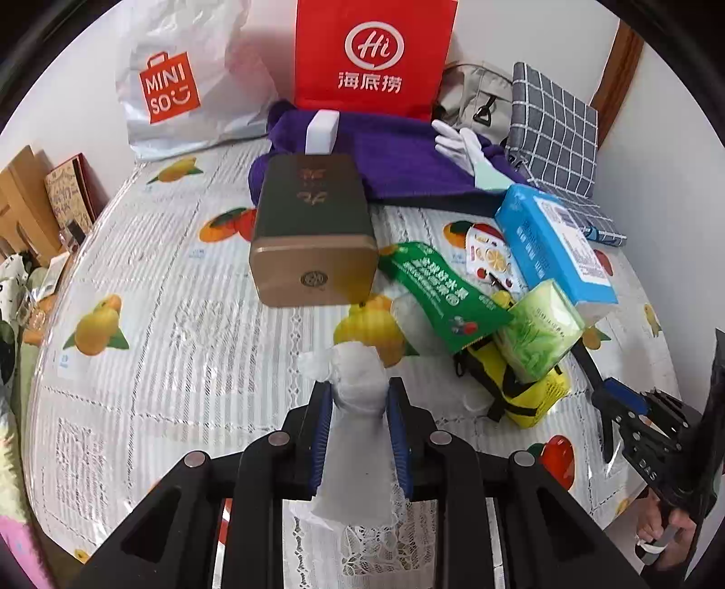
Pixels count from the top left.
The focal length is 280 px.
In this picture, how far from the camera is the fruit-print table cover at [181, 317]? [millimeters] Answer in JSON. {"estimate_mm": 187}
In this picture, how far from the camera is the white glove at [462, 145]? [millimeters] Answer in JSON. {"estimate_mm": 321}
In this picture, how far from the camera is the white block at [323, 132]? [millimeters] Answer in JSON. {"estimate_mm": 268}
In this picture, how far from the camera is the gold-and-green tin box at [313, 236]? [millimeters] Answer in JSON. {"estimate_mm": 159}
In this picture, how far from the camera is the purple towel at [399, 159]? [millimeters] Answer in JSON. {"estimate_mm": 334}
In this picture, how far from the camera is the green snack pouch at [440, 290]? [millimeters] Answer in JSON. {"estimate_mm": 194}
